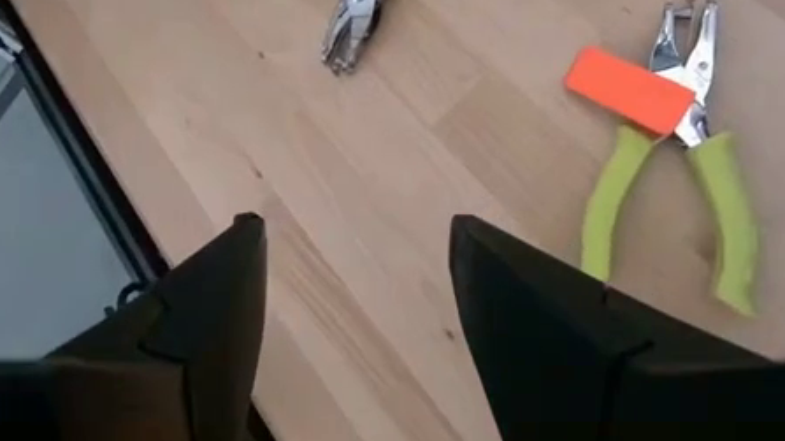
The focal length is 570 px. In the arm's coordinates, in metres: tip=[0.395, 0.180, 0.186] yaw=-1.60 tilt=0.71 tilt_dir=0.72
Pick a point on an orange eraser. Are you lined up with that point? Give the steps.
Orange eraser: pixel (648, 97)
Spot straight below the gripper: (535, 230)
Gap right in the picture ≈ 0.051 m
Gap up in the picture ≈ 0.057 m
Picture right, in the arm's axes = (cos(yaw), sin(yaw)) = (cos(-1.60), sin(-1.60)) = (-0.029, -1.000)
Picture up, in the arm's axes = (-sin(yaw), cos(yaw)) = (1.000, -0.029)
Move = gap right × picture right + gap up × picture up = 0.051 × (-0.029, -1.000) + 0.057 × (1.000, -0.029) = (0.056, -0.053) m
Target = tip + move = (0.395, 0.180) + (0.056, -0.053) = (0.451, 0.127) m
Length of the move = √(0.056² + (-0.053)²) = 0.077 m
Lined up (within 0.02 m)? 0.077 ≥ 0.02, so no
